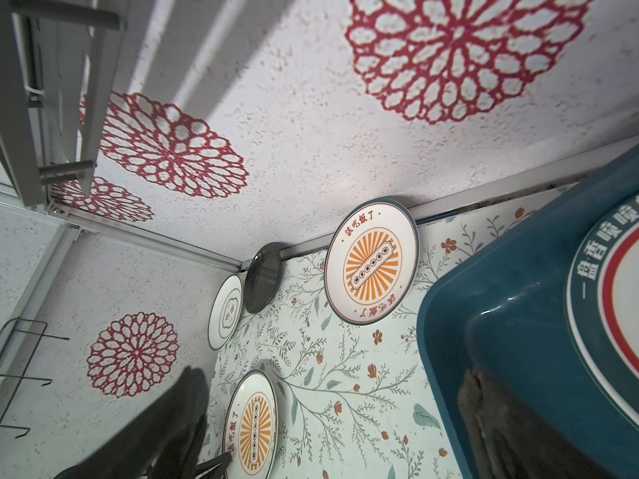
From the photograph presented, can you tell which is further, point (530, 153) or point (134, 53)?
point (530, 153)

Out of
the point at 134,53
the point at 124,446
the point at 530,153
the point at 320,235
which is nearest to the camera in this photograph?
the point at 124,446

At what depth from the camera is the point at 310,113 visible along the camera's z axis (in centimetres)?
28.8

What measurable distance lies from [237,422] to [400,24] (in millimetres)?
627

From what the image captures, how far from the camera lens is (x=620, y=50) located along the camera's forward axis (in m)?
0.182

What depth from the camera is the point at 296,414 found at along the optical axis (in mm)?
430

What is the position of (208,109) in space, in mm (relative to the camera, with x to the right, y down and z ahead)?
(-122, -136, 306)

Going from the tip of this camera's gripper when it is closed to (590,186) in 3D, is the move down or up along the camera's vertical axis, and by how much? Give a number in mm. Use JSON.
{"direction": "up", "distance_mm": 83}

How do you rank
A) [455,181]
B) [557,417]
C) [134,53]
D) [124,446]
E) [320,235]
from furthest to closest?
[320,235]
[455,181]
[134,53]
[557,417]
[124,446]

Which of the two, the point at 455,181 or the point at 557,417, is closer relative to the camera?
the point at 557,417

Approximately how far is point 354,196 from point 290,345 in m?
0.277

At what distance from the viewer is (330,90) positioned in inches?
10.22

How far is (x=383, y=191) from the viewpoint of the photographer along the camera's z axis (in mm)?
399

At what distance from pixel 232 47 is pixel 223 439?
0.626 metres

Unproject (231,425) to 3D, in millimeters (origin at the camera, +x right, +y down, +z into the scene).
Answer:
(-167, 337, 543)

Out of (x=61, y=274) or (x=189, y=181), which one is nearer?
(x=189, y=181)

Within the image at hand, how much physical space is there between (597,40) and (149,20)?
35.0cm

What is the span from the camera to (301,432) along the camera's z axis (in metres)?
0.410

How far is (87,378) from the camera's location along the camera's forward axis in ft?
1.985

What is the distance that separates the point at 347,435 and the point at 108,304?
59.8 centimetres

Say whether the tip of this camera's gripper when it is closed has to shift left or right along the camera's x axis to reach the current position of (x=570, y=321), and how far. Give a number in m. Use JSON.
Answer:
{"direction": "right", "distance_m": 0.177}

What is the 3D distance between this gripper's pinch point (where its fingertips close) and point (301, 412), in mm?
387

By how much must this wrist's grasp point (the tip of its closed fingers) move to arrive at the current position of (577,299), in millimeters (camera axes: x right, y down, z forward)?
(185, -6, 89)

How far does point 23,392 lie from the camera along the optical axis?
21.40 inches

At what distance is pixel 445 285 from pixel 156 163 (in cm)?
42.5

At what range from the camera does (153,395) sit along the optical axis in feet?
2.198

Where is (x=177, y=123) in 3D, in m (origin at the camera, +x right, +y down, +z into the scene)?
(-0.168, -0.131, 0.333)
